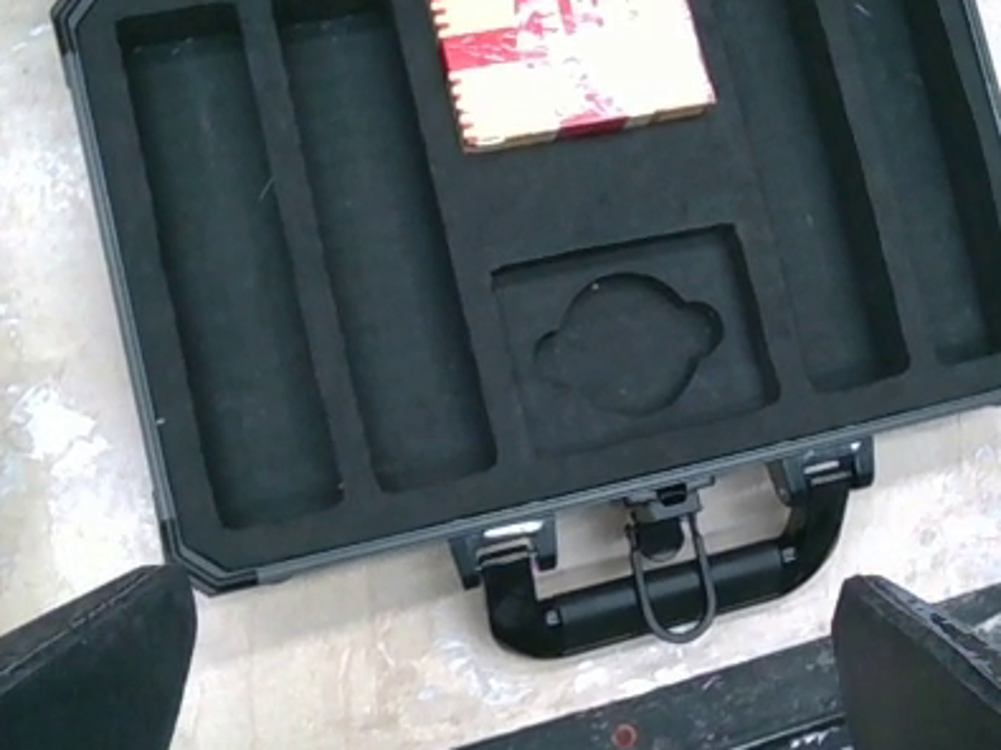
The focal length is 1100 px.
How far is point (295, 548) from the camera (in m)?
0.35
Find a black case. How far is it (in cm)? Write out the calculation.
Location: (771, 264)
Edge pixels: (113, 266), (989, 75)
Apparent size = √((989 − 113)² + (266 − 75)²) = 897 px
Real size ≈ 32.9 cm
Depth = focal length × real size ÷ apparent size = 1100 × 32.9 ÷ 897 = 40.3 cm
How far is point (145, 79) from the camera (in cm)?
38.0
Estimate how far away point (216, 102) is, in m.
0.39
